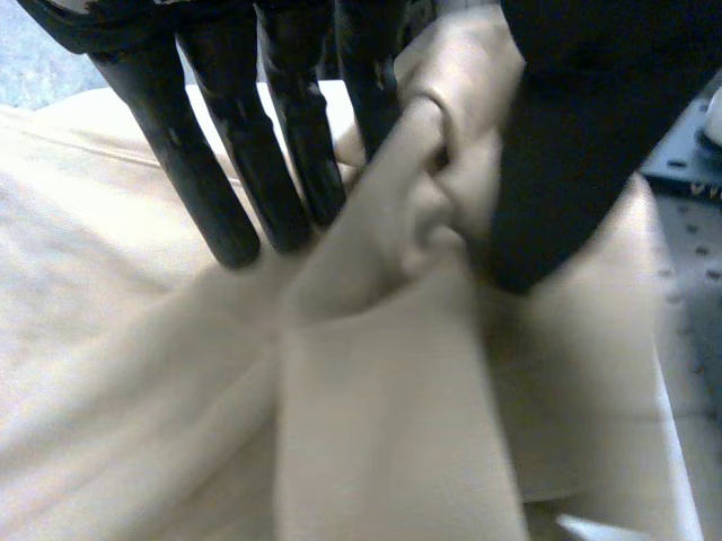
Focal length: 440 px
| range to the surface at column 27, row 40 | 30.0 inches |
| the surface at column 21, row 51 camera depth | 29.8 inches |
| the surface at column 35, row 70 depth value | 30.7 inches |
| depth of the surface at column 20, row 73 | 29.9 inches |
